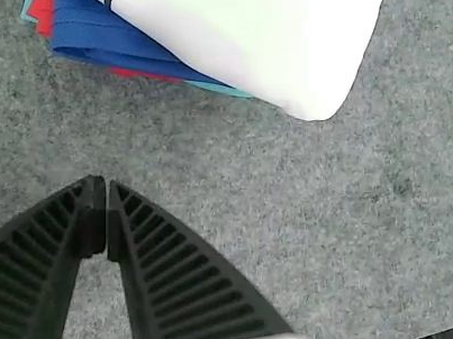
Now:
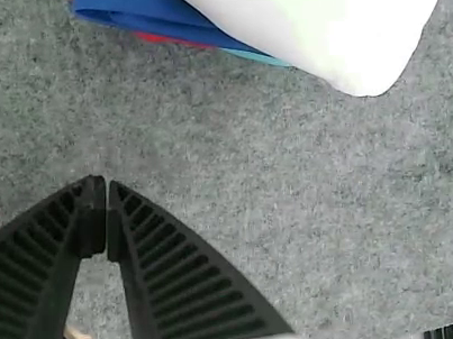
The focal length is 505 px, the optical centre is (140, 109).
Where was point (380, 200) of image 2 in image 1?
[341, 221]
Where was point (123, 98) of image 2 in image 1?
[98, 129]
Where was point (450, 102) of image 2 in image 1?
[398, 128]
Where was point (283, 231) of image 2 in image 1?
[253, 253]
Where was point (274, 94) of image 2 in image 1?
[238, 123]
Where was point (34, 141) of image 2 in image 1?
[14, 172]
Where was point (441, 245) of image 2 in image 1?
[400, 262]
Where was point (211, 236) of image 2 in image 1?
hidden
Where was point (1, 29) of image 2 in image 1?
out of view
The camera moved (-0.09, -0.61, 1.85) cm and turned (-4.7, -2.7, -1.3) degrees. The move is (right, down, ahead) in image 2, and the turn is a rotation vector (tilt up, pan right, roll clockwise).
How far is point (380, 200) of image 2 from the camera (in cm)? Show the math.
Same point in image 1: (341, 221)
Lens distortion: small
Without the rotation = (341, 221) rotated by (4.7, 2.7, 1.3) degrees = (364, 185)
Shift in x = 364 - 380 = -16 px
Pixels from centre = 364 - 140 = 224 px
Depth = (focal length * move right - pixels from centre * move ahead) / shift = (505 * (-0.09) - 224 * 1.85) / (-16) = (-45.45 - 414.4) / (-16) = -459.85 / (-16) = 28.7 cm
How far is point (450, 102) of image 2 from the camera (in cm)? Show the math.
Same point in image 1: (398, 128)
Lens distortion: small
Without the rotation = (398, 128) rotated by (4.7, 2.7, 1.3) degrees = (429, 93)
Shift in x = 429 - 450 = -21 px
Pixels from centre = 429 - 140 = 289 px
Depth = (focal length * move right - pixels from centre * move ahead) / shift = (505 * (-0.09) - 289 * 1.85) / (-21) = (-45.45 - 534.65) / (-21) = -580.1 / (-21) = 27.6 cm
